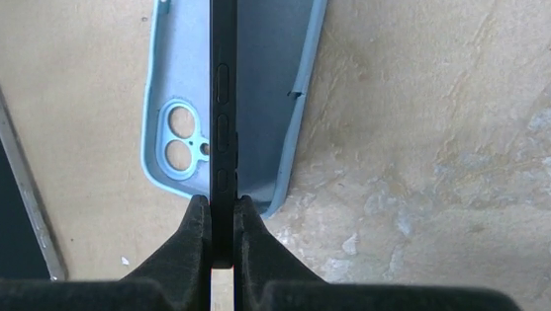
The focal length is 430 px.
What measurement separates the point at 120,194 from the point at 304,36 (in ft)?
0.444

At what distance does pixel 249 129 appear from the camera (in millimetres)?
190

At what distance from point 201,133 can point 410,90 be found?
95 millimetres

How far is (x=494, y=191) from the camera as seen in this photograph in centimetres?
17.1

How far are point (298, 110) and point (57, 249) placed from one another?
18.9cm

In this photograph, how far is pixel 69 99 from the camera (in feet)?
0.766

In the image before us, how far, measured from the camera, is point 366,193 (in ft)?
0.615

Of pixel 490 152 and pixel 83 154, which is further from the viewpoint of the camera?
pixel 83 154

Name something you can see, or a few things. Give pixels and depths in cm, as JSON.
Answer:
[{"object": "light-blue case", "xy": [277, 36], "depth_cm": 18.0}]

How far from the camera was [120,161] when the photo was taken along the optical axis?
23.1cm

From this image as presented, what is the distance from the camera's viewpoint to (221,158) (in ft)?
0.409

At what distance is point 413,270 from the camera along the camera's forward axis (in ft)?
0.617

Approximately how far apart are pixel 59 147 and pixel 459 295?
10.00 inches

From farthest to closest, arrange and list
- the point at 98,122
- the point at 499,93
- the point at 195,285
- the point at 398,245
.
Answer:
the point at 98,122 > the point at 398,245 > the point at 499,93 > the point at 195,285

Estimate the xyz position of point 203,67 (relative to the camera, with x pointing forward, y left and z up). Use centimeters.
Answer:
(19.8, 3.4, 4.1)

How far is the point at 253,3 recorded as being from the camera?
179 mm

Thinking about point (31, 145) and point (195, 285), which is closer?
point (195, 285)

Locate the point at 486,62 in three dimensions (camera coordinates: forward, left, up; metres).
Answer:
(0.162, -0.074, 0.033)
